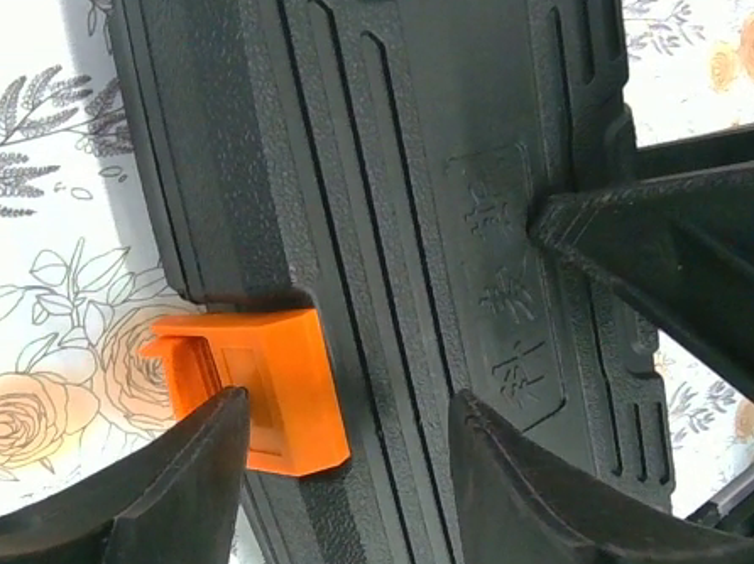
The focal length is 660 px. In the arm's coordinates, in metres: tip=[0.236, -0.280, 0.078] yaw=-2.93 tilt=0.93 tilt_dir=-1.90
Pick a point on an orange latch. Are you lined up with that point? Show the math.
Orange latch: at (266, 353)
Spot straight below the gripper: (339, 401)
Error right in the picture ≈ -0.017 m
Error up in the picture ≈ 0.012 m
Picture right, in the arm's axes = (cos(yaw), sin(yaw)) = (cos(-2.93), sin(-2.93)) = (-0.978, -0.210)
Picture up, in the arm's axes = (-sin(yaw), cos(yaw)) = (0.210, -0.978)
Move = error right · picture right + error up · picture up = -0.017 · (-0.978, -0.210) + 0.012 · (0.210, -0.978) = (0.019, -0.008) m
Goal = tip + move = (0.236, -0.280) + (0.019, -0.008) = (0.255, -0.288) m
Distance to move = √(0.019² + (-0.008)²) = 0.021 m
Lined up (within 0.02 m)? 0.021 ≥ 0.02, so no
